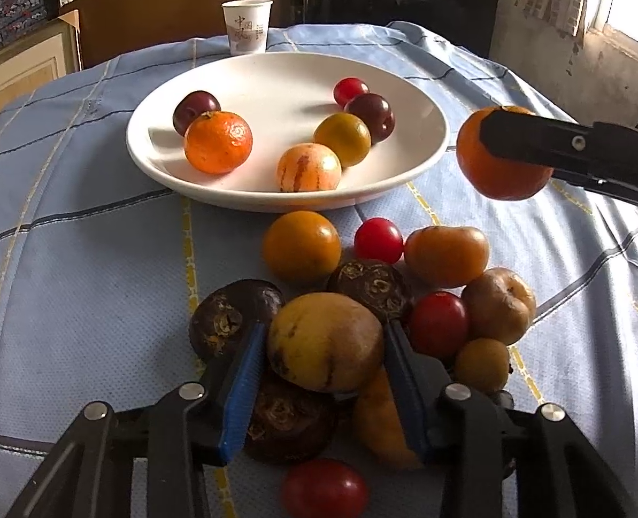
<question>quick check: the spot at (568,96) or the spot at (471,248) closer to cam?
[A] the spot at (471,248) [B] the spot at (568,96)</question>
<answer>[A] the spot at (471,248)</answer>
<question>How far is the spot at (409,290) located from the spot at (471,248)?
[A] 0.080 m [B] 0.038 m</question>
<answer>[B] 0.038 m</answer>
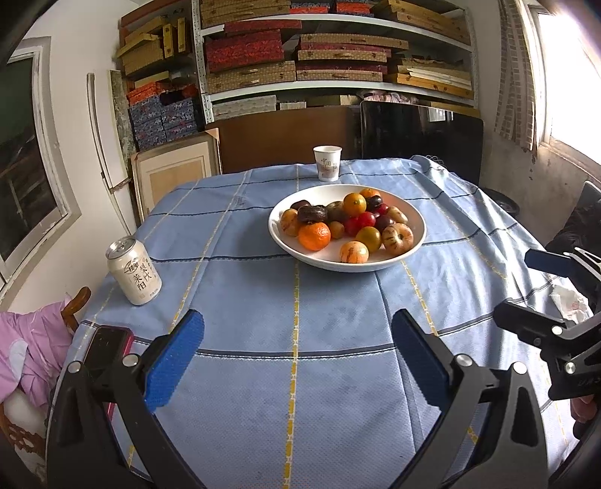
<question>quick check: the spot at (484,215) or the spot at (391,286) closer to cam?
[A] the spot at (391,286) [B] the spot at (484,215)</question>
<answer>[A] the spot at (391,286)</answer>
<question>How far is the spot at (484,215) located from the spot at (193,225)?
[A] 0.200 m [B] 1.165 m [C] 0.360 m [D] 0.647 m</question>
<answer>[D] 0.647 m</answer>
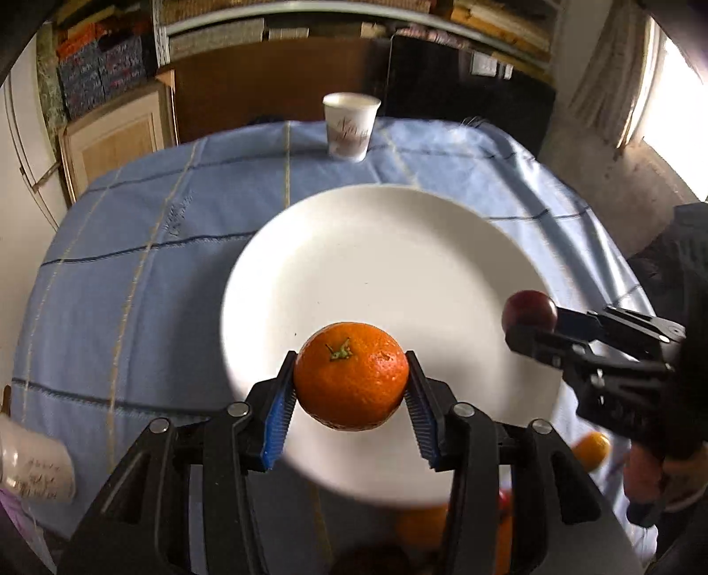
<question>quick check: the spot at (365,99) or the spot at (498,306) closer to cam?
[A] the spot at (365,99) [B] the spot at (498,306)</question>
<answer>[B] the spot at (498,306)</answer>
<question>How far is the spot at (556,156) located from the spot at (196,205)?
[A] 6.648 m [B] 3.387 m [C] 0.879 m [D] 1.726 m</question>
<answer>[D] 1.726 m</answer>
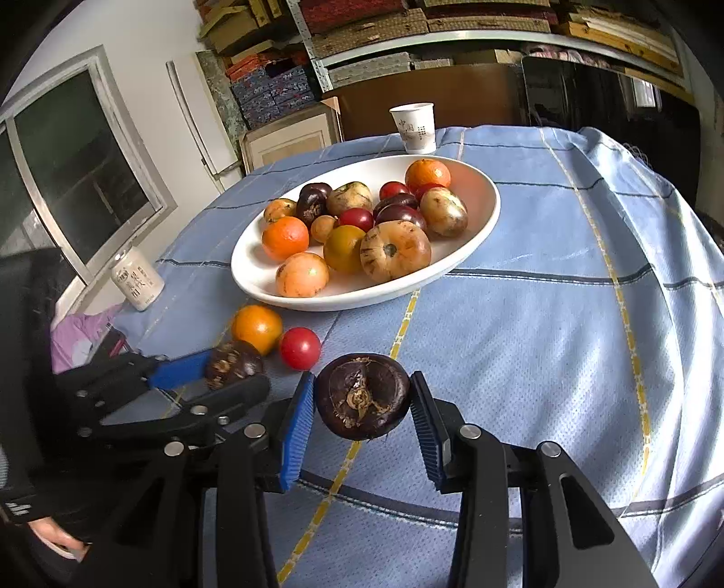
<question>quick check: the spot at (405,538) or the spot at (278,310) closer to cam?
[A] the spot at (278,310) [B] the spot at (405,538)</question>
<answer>[B] the spot at (405,538)</answer>
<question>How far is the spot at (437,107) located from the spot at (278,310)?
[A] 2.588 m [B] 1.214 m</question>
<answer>[B] 1.214 m</answer>
